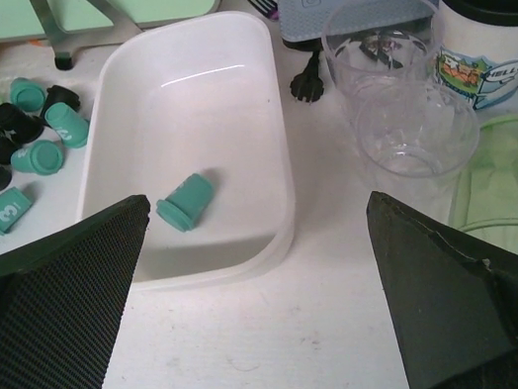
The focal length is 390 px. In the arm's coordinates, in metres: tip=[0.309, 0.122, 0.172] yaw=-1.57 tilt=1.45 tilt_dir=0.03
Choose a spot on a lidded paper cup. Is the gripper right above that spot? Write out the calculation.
Lidded paper cup: at (502, 7)
Where the gripper would land: (308, 299)
Error right in the image ≈ 0.144 m
Error up in the image ≈ 0.135 m
Image right, in the arm's axes = (cos(yaw), sin(yaw)) = (cos(-1.57), sin(-1.57)) = (0.001, -1.000)
Image up, in the arm's axes = (-sin(yaw), cos(yaw)) = (1.000, 0.001)
Move = error right * image right + error up * image up = 0.144 * (0.001, -1.000) + 0.135 * (1.000, 0.001) = (0.135, -0.144) m
Goal = tip + move = (0.309, 0.122) + (0.135, -0.144) = (0.444, -0.022) m
Length of the move = sqrt(0.135^2 + (-0.144)^2) = 0.197 m
Lined up (within 0.02 m)? 0.197 >= 0.02, so no
